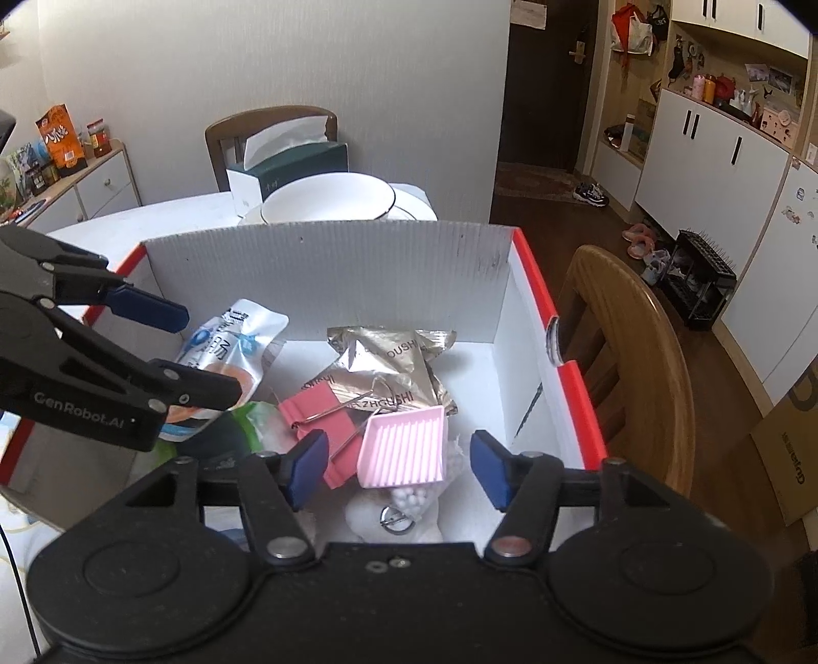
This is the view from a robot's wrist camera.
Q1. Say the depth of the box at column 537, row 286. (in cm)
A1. Maybe 19.2 cm.

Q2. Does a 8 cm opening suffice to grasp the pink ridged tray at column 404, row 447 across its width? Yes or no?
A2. Yes.

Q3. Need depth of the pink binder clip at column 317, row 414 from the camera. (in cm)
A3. I'd say 19.0 cm.

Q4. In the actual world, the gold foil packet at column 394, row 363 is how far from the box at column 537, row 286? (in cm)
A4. Close to 9.7 cm.

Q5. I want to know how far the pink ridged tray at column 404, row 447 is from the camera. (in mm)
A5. The camera is 187 mm from the pink ridged tray at column 404, row 447.

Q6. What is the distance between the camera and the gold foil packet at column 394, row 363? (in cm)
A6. About 23.5 cm.

